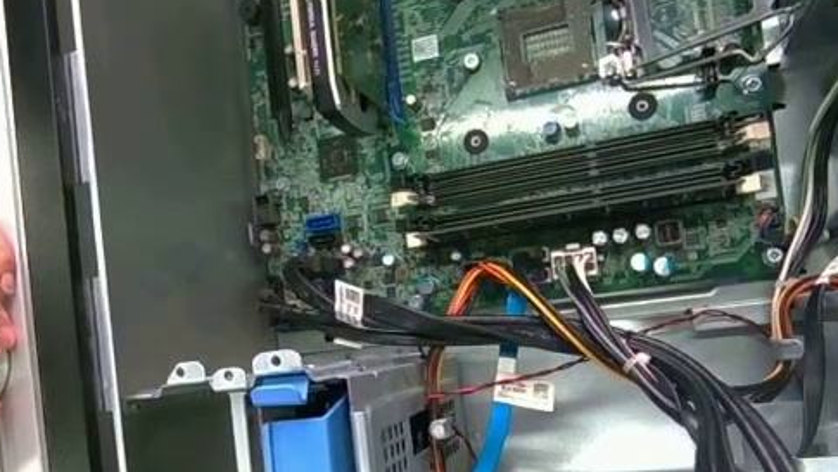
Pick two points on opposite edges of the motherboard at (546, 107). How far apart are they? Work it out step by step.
Real size ≈ 25.2 cm
Endpoints: (253, 111), (779, 104)
Size in the image = √((779 - 253)² + (111 - 104)²) = 526 px
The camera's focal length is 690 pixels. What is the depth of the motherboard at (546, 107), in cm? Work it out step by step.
Distance from the camera = focal length × real size / size in the image = 690 × 25.2 / 526 = 33.1 cm
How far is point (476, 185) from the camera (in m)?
0.325
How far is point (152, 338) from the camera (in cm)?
25.5
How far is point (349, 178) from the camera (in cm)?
35.5
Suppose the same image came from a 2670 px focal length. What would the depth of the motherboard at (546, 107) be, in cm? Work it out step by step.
Distance from the camera = focal length × real size / size in the image = 2670 × 25.2 / 526 = 127.9 cm
